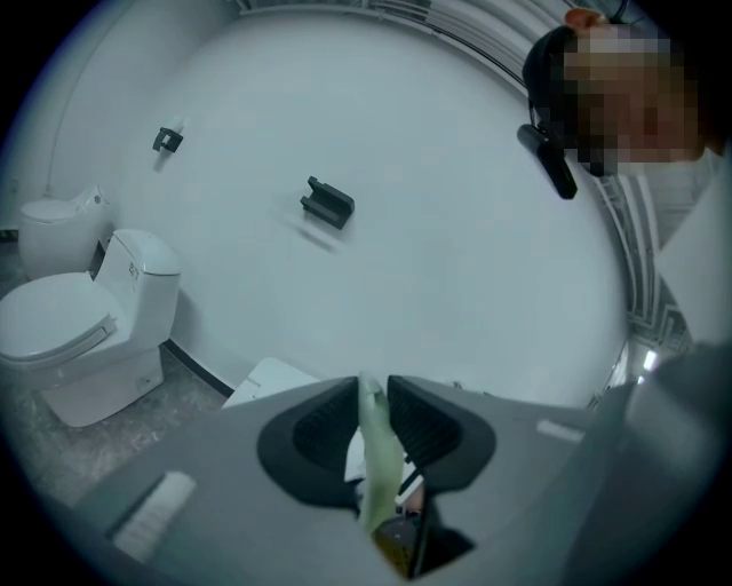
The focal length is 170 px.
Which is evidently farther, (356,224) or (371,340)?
(371,340)

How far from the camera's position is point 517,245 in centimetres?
65.1

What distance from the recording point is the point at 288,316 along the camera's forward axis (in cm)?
65.2

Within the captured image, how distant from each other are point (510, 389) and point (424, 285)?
2.893ft

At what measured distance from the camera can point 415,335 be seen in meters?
0.691

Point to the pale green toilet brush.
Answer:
[380, 464]

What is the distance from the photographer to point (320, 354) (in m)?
0.683

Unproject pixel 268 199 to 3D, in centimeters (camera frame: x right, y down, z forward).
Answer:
(-40.1, -37.1, 57.8)

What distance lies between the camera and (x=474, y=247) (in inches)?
25.37

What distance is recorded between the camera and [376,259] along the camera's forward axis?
0.637 m

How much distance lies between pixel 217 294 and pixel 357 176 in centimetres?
77.3

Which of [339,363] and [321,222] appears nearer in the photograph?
[321,222]

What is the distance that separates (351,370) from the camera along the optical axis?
0.700 metres

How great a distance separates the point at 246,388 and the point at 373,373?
49.3 cm

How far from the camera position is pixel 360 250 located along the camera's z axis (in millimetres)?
630

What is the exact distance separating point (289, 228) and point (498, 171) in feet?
3.164

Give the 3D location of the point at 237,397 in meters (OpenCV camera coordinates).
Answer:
(-0.345, 0.275, 0.343)

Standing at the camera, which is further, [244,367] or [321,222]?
[244,367]
